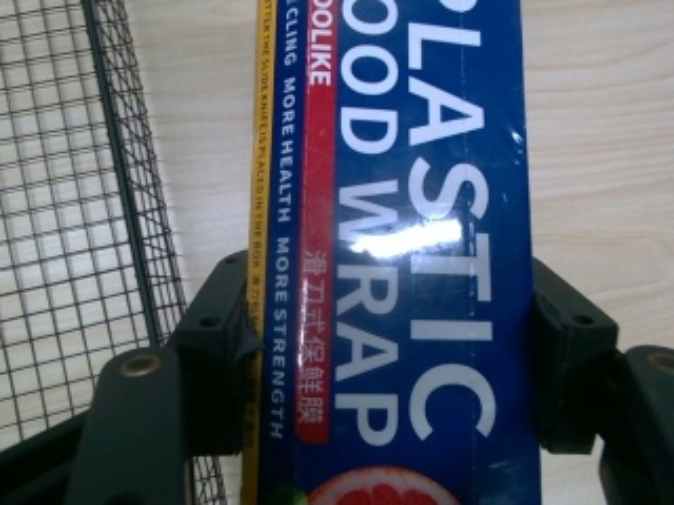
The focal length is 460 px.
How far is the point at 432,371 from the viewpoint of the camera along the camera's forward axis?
0.076 meters

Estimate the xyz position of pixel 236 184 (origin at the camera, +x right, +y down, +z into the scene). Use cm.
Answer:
(-5.4, -3.7, 24.6)

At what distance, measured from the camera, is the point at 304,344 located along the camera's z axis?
0.244ft

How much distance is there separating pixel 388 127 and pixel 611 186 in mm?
247

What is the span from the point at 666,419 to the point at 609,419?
0.016 metres

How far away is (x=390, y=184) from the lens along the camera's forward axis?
0.265 feet

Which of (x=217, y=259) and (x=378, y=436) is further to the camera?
(x=217, y=259)

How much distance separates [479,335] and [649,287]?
25.3cm

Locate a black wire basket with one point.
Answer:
(9, 211)

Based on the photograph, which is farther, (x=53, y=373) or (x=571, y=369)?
(x=53, y=373)

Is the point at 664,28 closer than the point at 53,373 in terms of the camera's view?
No

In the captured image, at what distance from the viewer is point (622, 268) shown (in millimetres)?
272

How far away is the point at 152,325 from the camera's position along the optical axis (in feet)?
0.527

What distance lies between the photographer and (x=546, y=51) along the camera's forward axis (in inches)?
10.82

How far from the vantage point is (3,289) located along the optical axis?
229mm

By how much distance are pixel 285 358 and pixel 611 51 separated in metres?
0.305

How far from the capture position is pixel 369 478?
7.2 cm

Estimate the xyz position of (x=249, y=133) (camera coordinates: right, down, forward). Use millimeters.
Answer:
(-48, -65, 249)
